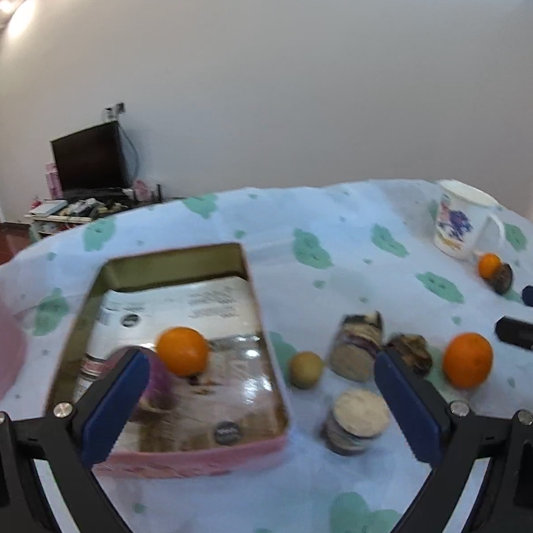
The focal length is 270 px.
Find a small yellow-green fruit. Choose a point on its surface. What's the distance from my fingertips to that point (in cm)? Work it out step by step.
Where the fingertips would meet: pixel (260, 344), depth: about 13.1 cm
Small yellow-green fruit: pixel (305, 369), depth: about 18.0 cm
Ahead = object depth - fingertip depth = 18.0 - 13.1 = 4.9 cm
Right of the fingertips: about 3.1 cm
Down from the fingertips: about 3.2 cm
Total distance = sqrt(ahead^2 + right^2 + down^2) = sqrt(4.9^2 + 3.1^2 + 3.2^2) = 6.6 cm
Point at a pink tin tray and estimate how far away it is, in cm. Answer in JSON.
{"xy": [196, 453], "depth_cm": 10.8}
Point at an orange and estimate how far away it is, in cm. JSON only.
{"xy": [182, 350], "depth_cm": 18.2}
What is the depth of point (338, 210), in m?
0.36
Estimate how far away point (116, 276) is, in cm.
26.8
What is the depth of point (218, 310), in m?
0.25
